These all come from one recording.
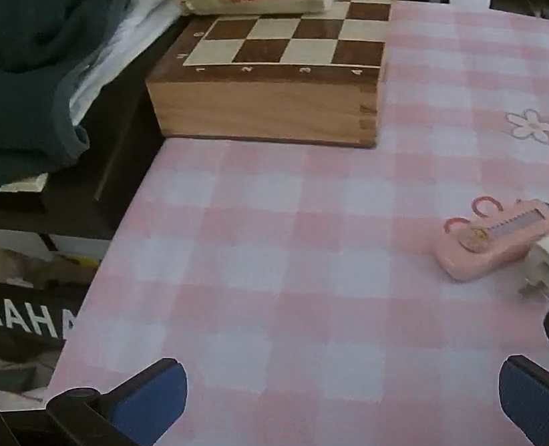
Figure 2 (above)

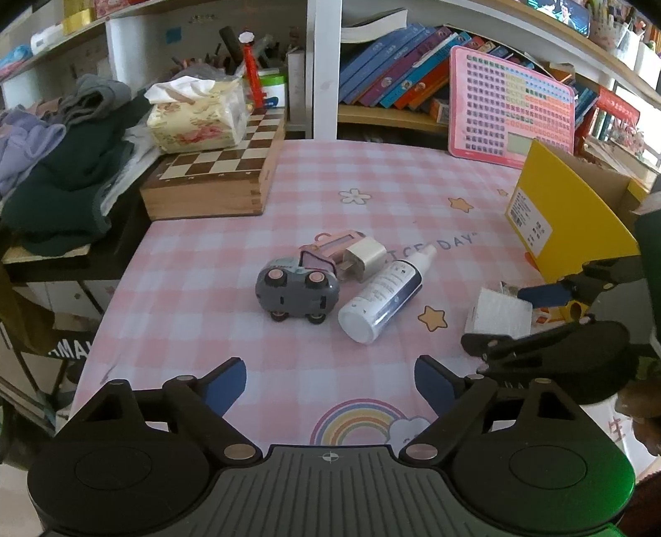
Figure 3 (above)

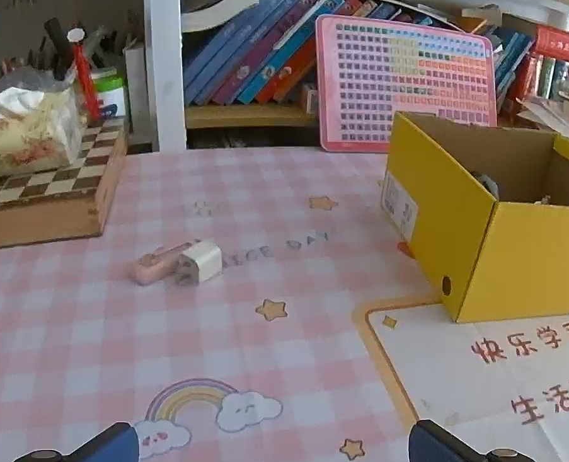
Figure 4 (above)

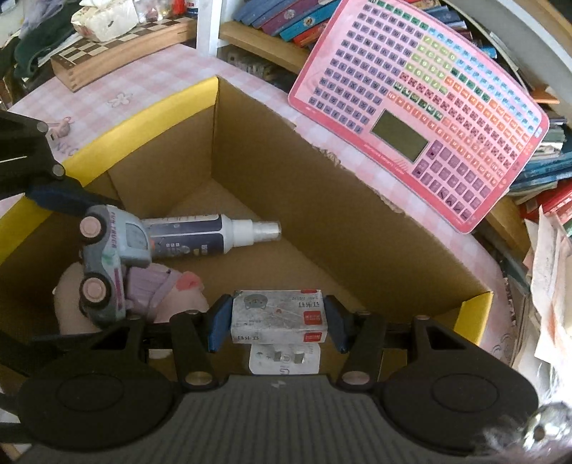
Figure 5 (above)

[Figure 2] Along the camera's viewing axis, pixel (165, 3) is 36.9 cm out.
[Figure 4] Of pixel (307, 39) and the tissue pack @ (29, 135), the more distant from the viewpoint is pixel (307, 39).
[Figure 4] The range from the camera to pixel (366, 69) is 69.6 cm.
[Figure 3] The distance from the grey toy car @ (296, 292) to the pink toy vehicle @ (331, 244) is 8.0 cm.
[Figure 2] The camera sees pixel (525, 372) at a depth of 11.0 cm.
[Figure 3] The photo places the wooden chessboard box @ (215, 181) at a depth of 30.9 cm.
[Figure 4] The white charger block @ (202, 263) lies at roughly 40.1 cm from the camera.
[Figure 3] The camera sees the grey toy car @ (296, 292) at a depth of 22.4 cm.
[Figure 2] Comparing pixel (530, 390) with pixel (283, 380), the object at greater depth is pixel (283, 380).
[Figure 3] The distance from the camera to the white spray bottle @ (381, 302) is 22.0 cm.
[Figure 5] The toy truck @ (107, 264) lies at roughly 10.0 cm from the camera.
